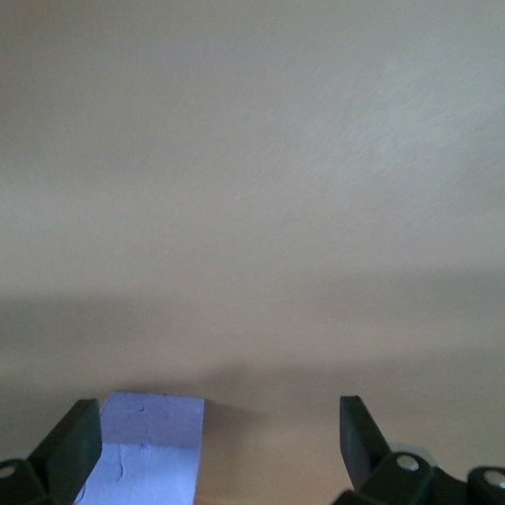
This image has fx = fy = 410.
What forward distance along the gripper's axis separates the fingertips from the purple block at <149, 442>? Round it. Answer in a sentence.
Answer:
In the pointing direction, the distance still to close between the jaws and the purple block at <149, 442> is 4 cm.
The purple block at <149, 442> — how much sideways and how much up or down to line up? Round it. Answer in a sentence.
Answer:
You point straight at the purple block at <149, 442> after moving 4 cm left and 4 cm down.
